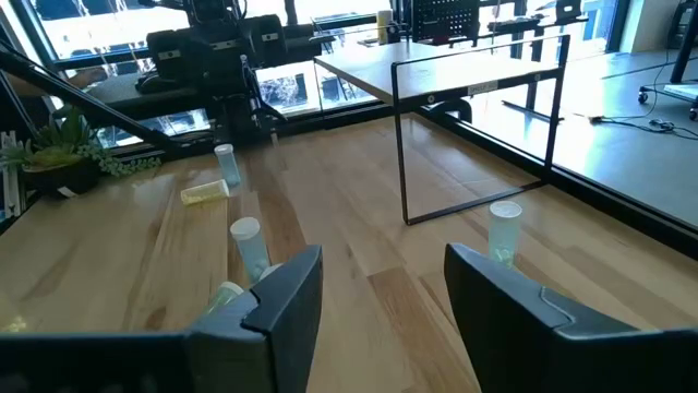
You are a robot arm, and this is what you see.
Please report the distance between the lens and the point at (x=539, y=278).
~32 cm
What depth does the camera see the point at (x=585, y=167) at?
~220 cm
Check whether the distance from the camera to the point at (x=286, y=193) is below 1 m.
Yep
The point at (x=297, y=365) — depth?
~7 cm
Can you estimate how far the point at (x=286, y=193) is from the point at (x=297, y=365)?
~45 cm
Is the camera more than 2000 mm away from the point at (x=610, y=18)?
Yep
